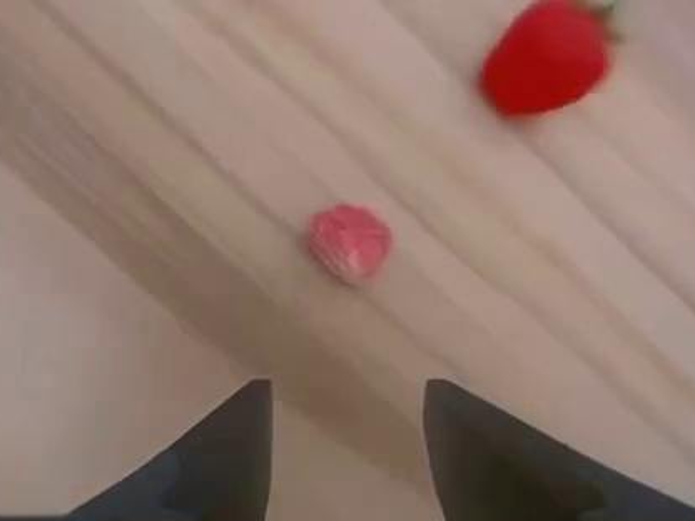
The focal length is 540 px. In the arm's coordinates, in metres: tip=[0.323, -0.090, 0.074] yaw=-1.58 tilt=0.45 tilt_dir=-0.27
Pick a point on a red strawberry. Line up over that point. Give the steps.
Red strawberry: pixel (548, 60)
Spot straight below the gripper: (303, 372)
Offset right in the picture ≈ 0.088 m
Offset up in the picture ≈ 0.114 m
Picture right, in the arm's axes = (cos(yaw), sin(yaw)) = (cos(-1.58), sin(-1.58)) = (-0.009, -1.000)
Picture up, in the arm's axes = (-sin(yaw), cos(yaw)) = (1.000, -0.009)
Move = offset right · picture right + offset up · picture up = 0.088 · (-0.009, -1.000) + 0.114 · (1.000, -0.009) = (0.113, -0.089) m
Target = tip + move = (0.323, -0.090) + (0.113, -0.089) = (0.436, -0.179) m
Distance to move = √(0.113² + (-0.089)²) = 0.144 m
Lined up before the move (within 0.02 m)? 0.144 ≥ 0.02, so no
